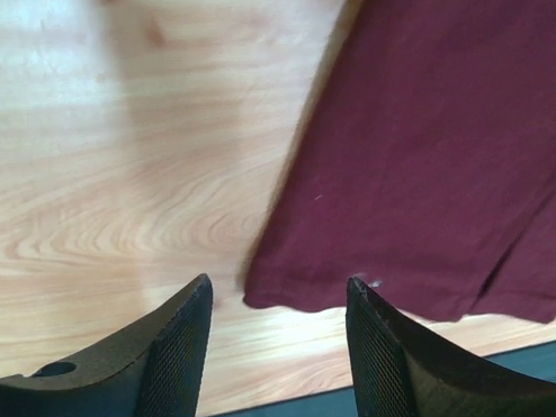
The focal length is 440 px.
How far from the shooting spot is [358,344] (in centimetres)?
11.9

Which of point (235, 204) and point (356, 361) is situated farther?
point (235, 204)

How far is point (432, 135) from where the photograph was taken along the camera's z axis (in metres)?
0.21

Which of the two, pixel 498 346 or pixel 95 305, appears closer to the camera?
pixel 95 305

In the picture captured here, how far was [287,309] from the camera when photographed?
10.21 inches

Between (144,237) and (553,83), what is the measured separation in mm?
205

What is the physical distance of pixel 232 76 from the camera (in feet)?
0.57

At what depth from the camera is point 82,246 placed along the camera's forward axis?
0.20m

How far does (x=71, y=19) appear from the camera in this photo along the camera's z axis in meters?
0.15

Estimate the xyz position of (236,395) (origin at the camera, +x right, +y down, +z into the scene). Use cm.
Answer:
(-2.8, 13.0, 29.8)

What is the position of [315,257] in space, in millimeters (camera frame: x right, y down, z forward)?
(20, 26, 231)

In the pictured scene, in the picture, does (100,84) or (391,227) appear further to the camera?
(391,227)

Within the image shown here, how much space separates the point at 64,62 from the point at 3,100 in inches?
1.04

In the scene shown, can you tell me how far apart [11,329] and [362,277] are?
0.19 m

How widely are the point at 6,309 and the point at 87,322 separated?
1.49 inches

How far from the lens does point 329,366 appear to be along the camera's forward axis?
30.5cm

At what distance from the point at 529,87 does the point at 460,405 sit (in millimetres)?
196

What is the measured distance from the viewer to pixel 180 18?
15.7 centimetres

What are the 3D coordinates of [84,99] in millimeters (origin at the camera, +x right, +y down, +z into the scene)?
(-72, -41, 165)

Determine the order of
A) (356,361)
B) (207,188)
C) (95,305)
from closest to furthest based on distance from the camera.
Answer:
(356,361)
(207,188)
(95,305)

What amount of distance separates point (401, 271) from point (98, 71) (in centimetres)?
18.6

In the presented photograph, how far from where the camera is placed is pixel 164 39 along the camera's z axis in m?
0.16

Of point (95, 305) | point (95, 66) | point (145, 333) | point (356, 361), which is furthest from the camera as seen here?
point (95, 305)
